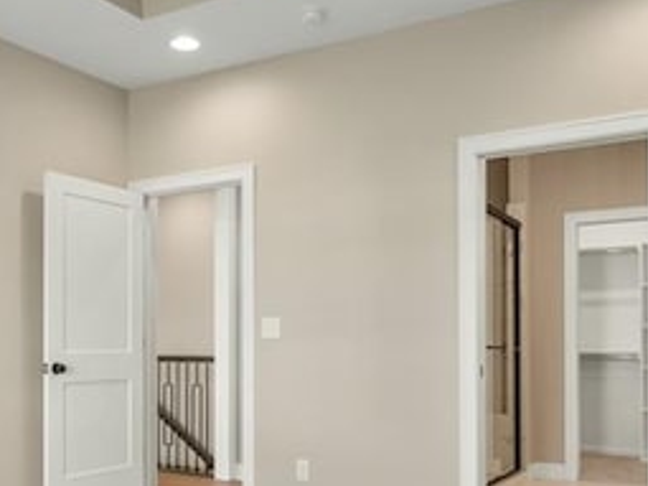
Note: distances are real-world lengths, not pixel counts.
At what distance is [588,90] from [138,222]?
9.11 ft

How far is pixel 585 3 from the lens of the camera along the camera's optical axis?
3874 mm

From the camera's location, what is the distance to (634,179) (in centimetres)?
619

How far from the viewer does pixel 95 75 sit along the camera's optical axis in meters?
4.88

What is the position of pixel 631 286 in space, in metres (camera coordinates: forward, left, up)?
(7.52, -2.94, -0.47)

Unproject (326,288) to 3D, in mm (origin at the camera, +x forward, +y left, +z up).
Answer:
(4319, -2, -280)

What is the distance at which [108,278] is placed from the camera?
4.62 meters

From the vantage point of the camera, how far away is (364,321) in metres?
4.18

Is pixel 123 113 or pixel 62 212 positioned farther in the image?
pixel 123 113

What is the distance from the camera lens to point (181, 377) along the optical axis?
683 cm

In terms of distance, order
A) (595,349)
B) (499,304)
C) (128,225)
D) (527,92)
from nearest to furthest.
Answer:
(527,92)
(128,225)
(499,304)
(595,349)

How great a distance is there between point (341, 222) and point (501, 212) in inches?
84.6

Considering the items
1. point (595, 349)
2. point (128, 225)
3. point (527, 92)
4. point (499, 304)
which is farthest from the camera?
point (595, 349)

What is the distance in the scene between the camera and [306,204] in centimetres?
445

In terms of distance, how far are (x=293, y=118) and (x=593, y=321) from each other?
14.5ft

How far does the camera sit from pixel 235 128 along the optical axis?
475 cm

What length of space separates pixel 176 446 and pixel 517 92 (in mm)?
4404

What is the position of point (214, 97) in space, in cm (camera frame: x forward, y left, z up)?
(484, 71, 88)

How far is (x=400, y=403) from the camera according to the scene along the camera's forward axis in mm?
4010

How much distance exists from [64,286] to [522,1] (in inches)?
114

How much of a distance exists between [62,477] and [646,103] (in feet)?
11.8

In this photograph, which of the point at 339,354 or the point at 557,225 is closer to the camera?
the point at 339,354

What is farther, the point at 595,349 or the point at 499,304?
the point at 595,349
